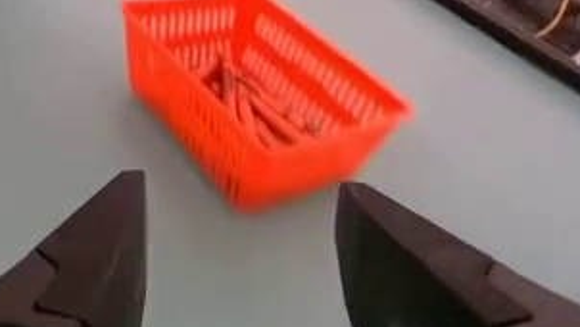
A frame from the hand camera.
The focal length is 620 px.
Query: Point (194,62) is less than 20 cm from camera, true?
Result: nope
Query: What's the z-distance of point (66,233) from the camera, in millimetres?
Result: 78 mm
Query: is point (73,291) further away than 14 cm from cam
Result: nope
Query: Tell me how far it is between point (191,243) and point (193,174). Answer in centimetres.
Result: 5.0 cm
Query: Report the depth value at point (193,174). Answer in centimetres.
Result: 34.2 cm
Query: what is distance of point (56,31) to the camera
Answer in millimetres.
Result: 408 mm
